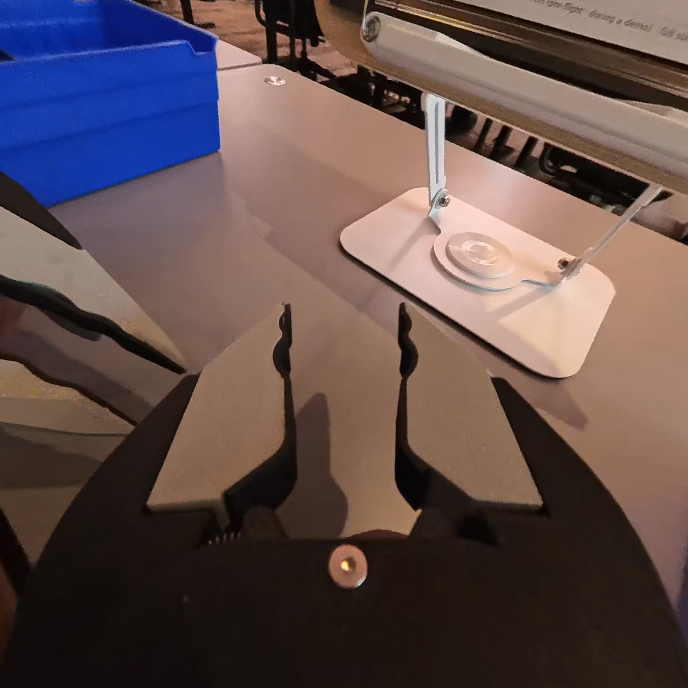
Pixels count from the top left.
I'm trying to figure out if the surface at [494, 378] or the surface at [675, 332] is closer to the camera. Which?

surface at [494, 378]

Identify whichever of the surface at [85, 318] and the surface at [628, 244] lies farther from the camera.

surface at [628, 244]

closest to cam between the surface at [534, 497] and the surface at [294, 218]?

surface at [534, 497]

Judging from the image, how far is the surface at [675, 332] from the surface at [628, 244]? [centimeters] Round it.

13

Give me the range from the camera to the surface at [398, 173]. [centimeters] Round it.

40

